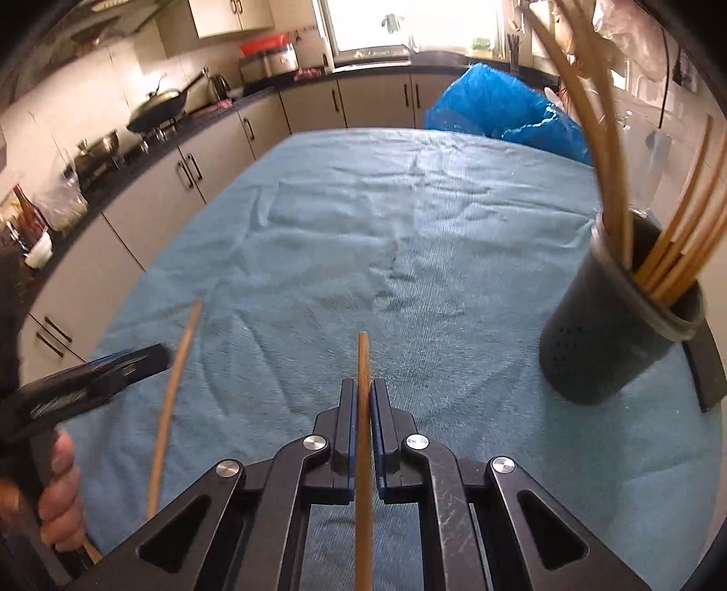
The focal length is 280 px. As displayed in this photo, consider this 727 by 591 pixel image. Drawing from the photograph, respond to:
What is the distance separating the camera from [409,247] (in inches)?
9.18

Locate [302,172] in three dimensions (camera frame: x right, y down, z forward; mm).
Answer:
(-79, -204, 357)

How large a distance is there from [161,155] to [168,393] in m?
0.985

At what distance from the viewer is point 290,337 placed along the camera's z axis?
0.196m

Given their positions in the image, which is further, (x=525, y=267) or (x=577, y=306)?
(x=525, y=267)

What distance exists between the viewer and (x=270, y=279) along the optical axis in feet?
0.769

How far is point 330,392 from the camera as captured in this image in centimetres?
16.8

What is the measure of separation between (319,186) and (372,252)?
0.492ft

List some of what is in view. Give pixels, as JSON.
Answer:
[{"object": "holder", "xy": [609, 336]}]

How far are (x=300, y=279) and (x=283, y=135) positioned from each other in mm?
1513

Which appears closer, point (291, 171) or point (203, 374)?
point (203, 374)

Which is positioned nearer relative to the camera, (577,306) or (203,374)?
(577,306)

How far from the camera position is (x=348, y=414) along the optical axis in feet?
0.292

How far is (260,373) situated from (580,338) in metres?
0.200

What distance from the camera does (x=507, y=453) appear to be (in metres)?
0.129

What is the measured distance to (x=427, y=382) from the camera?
0.163m

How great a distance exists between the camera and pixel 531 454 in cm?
12.5

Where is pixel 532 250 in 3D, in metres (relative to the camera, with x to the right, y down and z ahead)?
(0.158, -0.059, 0.214)
